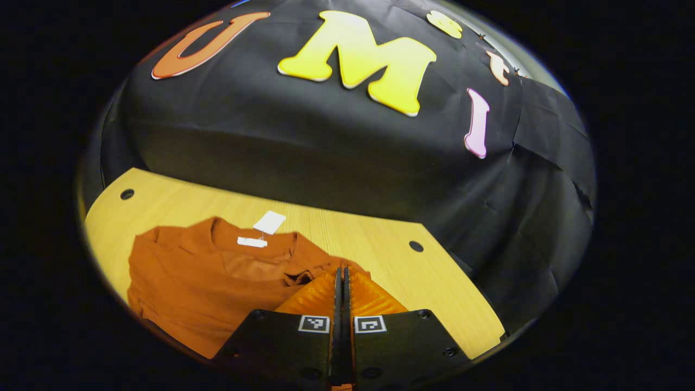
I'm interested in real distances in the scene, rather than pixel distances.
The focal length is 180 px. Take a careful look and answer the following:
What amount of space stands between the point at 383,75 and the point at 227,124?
360 mm

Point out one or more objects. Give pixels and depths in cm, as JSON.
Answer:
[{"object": "table", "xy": [380, 244], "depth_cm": 41.1}]

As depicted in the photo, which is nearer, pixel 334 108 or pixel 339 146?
pixel 334 108

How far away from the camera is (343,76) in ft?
0.910

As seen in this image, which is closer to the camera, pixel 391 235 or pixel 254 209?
pixel 254 209

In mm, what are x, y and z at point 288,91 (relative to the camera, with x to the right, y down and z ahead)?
(-117, -244, 268)

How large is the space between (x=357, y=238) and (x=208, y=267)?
0.323 metres

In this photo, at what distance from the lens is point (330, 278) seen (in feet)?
0.388

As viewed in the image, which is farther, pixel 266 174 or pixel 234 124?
pixel 266 174

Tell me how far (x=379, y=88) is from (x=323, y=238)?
1.305 feet

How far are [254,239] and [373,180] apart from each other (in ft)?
1.049

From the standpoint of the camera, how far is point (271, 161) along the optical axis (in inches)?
13.57

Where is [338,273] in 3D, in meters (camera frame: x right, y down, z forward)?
(-0.006, 0.065, 0.122)

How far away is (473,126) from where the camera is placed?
1.360 feet

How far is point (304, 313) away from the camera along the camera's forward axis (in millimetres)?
72

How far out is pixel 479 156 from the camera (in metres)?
0.492

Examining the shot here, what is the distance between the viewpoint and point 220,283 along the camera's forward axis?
16.4 centimetres

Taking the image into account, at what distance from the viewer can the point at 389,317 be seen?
0.062 meters
